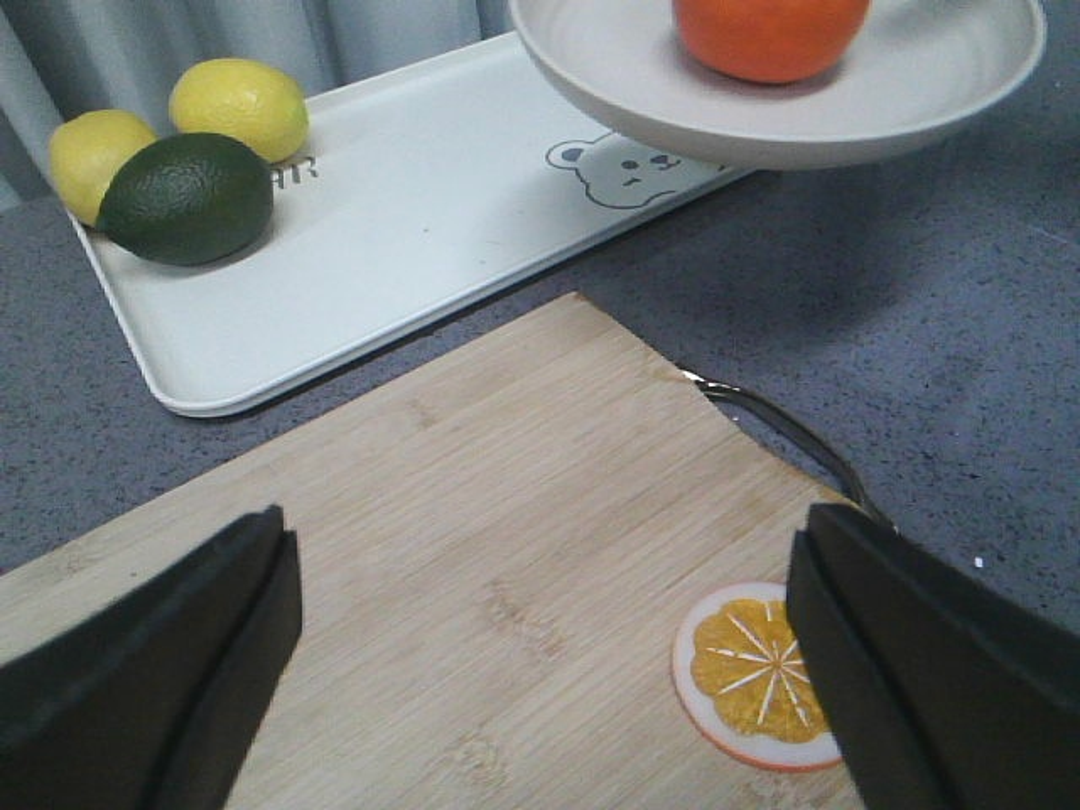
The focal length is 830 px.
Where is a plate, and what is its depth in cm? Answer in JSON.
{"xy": [928, 63], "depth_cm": 32.9}
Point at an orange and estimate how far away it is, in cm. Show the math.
Location: (760, 41)
Endpoints: (684, 42), (851, 42)
Apparent span = 851 - 684 = 167 px
True span ≈ 6.2 cm
Depth = focal length * true span / apparent span = 830 * 6.2 / 167 = 30.8 cm
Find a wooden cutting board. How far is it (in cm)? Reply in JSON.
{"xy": [515, 515], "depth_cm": 29.5}
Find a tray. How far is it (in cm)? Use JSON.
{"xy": [448, 176], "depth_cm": 49.7}
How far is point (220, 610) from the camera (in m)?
0.09
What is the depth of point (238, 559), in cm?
9.7
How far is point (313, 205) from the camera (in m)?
0.48
